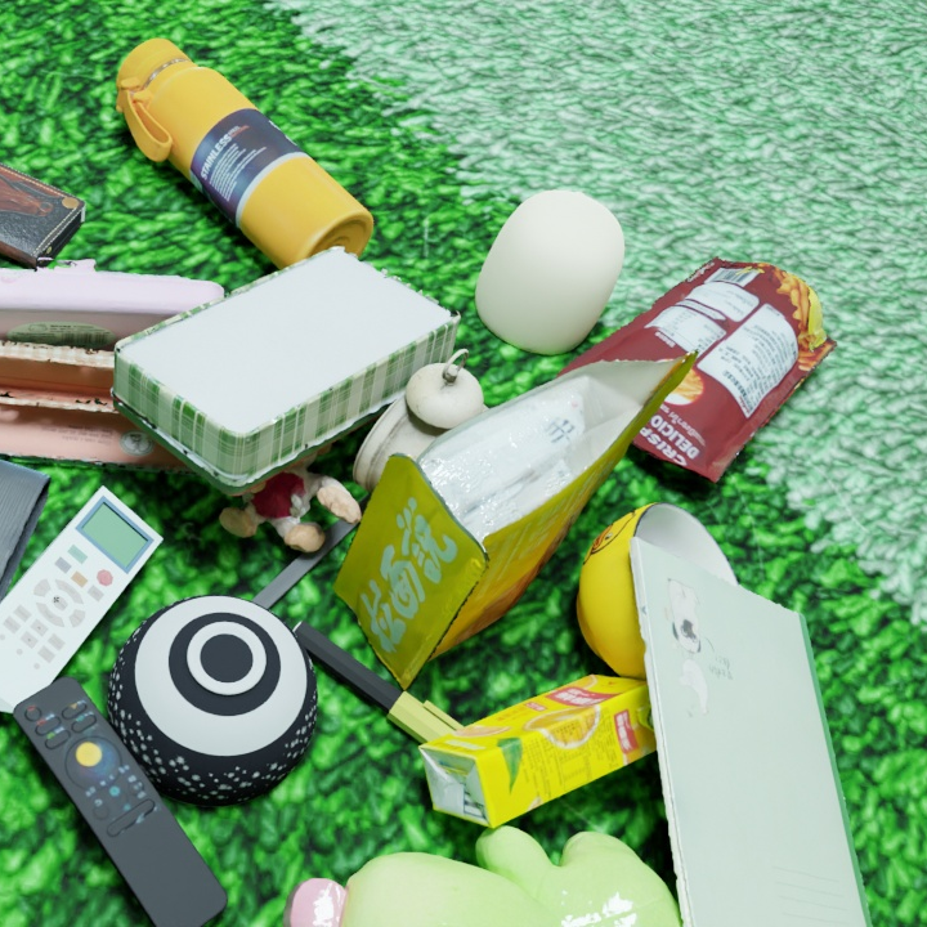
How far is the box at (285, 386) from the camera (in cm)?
72.4
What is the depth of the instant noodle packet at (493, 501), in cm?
71.4
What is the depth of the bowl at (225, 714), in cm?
65.9
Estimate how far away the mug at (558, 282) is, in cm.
88.8
